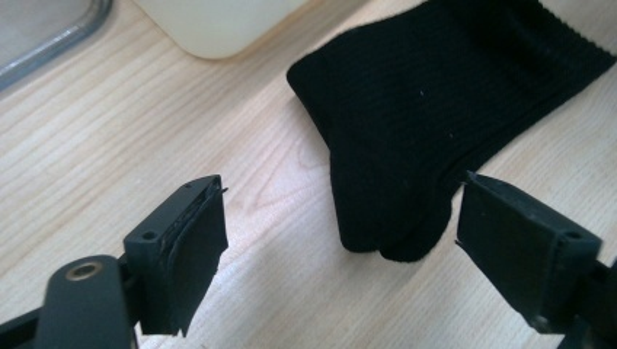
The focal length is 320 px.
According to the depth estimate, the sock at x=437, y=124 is 0.140 metres from the camera.
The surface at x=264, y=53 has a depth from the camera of 0.174 metres.
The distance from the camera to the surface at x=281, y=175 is 0.151 metres.
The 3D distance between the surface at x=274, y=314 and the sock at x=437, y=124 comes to 0.108 metres.
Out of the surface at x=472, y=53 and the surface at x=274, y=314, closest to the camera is the surface at x=274, y=314.
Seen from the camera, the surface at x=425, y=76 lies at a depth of 0.143 metres.
